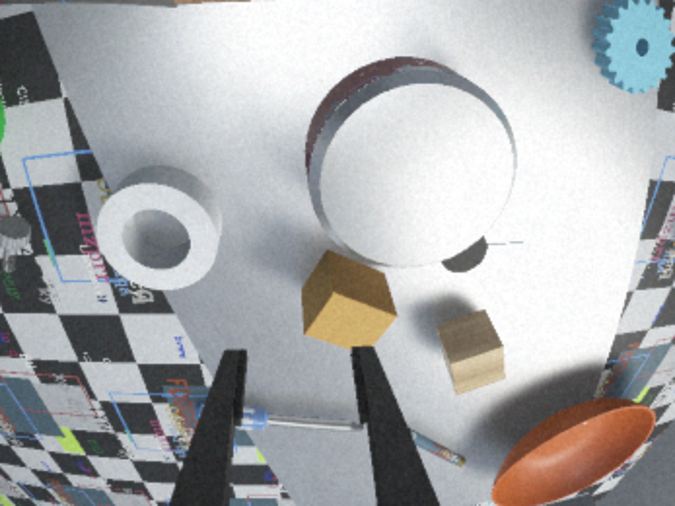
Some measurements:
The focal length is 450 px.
Input: How long is a straight line from the fingertips to the cube near 471,351?
Output: 13.5 centimetres
Input: my fingertips and the roll of tape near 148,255, less than 8 centimetres apart?
Output: no
Input: From the jaws, how far left or right is the block near 347,302?
Output: 2.2 centimetres right
Input: aligned with the key within 4.7 centimetres?
Output: no
Input: Suppose you drive the end effector forward by 4 centimetres. Would you still come up short of the key?
Output: yes
